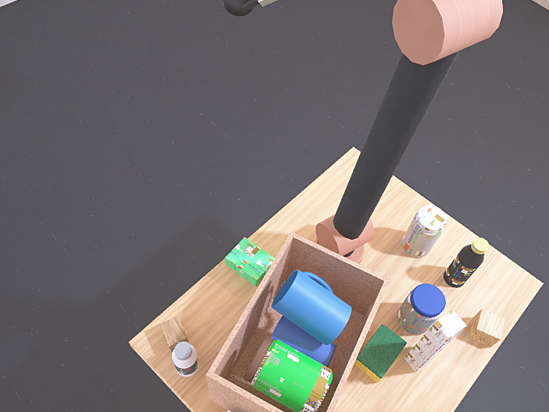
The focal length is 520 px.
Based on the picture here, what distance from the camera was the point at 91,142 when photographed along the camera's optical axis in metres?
2.08

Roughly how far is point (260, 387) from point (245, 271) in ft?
0.94

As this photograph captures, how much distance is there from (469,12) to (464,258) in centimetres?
58.9

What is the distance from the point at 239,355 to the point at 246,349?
0.116 ft

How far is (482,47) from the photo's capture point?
2.56 meters

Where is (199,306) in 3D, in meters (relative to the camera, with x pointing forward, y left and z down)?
(1.053, 0.153, 0.205)

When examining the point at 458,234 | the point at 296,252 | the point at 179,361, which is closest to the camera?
the point at 179,361

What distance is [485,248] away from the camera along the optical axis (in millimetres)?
994

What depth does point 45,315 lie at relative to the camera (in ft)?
5.52

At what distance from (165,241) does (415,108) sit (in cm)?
133.1

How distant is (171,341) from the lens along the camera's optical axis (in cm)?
97.5

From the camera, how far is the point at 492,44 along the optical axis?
257.4 cm

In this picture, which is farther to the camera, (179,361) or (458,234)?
(458,234)

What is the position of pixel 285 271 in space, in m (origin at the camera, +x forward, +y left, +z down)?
(1.063, -0.024, 0.134)

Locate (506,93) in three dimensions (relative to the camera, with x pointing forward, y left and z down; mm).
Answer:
(2386, -1069, -516)

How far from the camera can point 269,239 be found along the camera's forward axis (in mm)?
1150

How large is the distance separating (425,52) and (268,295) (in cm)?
56.2

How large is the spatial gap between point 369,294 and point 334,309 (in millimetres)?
145

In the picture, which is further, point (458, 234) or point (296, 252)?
point (458, 234)

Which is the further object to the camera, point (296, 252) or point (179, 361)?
point (296, 252)

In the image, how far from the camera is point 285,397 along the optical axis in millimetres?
823

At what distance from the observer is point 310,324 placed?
861 mm

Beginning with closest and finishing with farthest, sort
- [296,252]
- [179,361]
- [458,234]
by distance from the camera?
[179,361] < [296,252] < [458,234]
